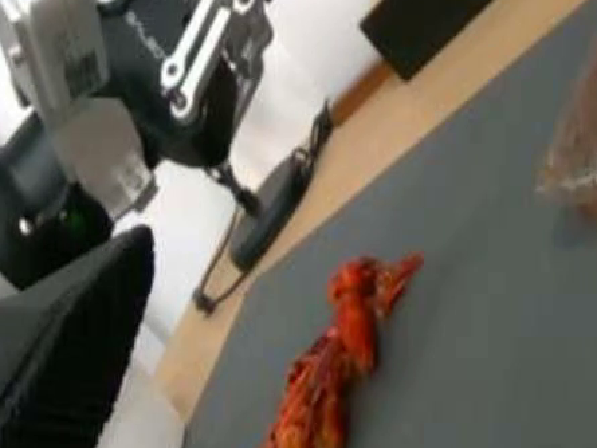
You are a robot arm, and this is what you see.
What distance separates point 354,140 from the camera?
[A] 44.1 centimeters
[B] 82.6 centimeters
[B] 82.6 centimeters
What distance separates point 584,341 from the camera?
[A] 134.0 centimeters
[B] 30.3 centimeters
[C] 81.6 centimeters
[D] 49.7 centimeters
[B] 30.3 centimeters
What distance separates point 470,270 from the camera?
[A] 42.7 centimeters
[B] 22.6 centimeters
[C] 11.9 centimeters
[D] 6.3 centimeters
[A] 42.7 centimeters
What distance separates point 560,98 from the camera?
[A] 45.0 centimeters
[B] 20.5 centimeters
[A] 45.0 centimeters
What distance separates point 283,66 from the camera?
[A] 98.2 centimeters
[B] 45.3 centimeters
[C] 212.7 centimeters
[A] 98.2 centimeters
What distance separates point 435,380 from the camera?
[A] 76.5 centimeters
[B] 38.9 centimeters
[B] 38.9 centimeters
